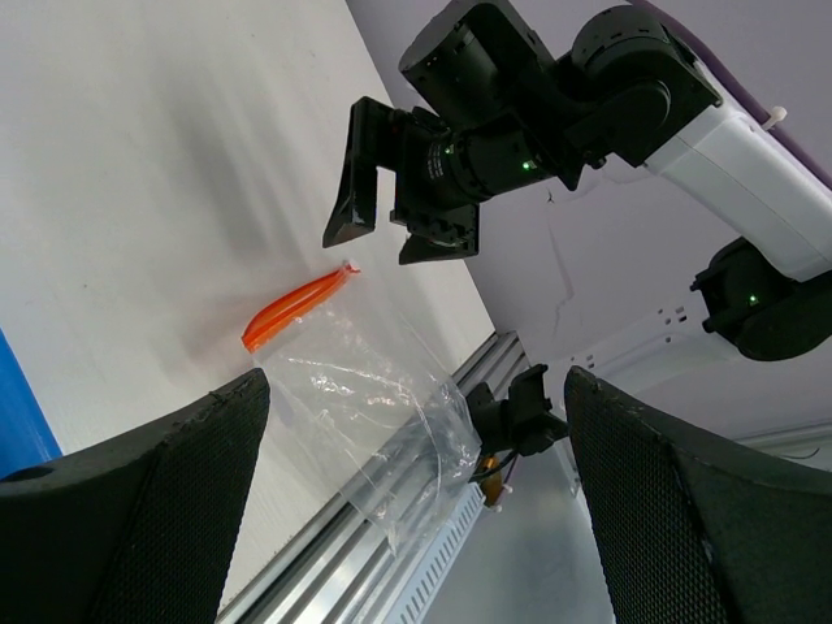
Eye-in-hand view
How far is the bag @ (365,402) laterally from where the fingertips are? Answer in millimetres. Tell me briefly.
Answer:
The left/right gap between the gripper fingers and the bag @ (365,402) measures 52 mm left.
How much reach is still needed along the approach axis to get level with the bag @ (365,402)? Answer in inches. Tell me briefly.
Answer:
The along-axis distance from the fingertips to the bag @ (365,402) works out to 7.1 in.
